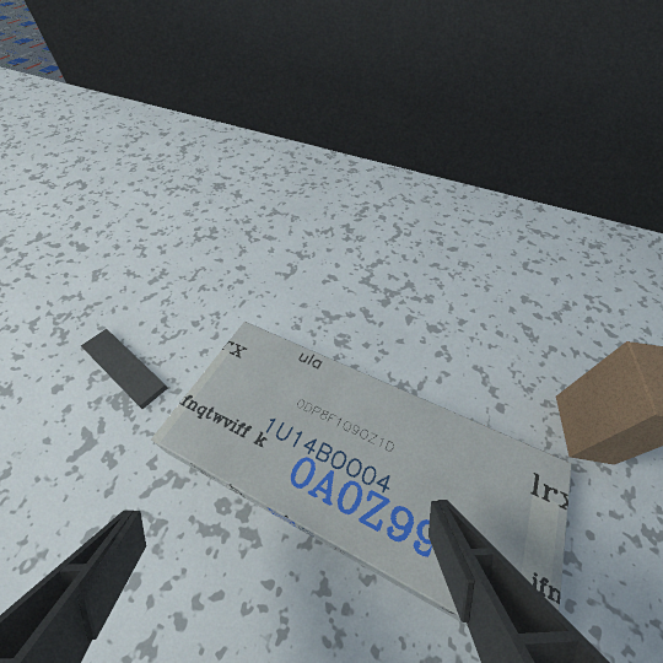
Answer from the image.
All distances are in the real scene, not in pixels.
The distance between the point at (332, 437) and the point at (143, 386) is 12.9 centimetres.
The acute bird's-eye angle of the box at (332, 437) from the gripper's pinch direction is 28°.
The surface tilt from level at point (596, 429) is 90°.
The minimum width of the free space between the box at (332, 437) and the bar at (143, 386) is 2.8 centimetres.
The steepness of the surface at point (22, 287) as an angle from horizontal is 0°.
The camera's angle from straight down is 35°.
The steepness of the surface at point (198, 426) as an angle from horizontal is 0°.
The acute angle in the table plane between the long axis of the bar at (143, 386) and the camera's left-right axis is 39°.
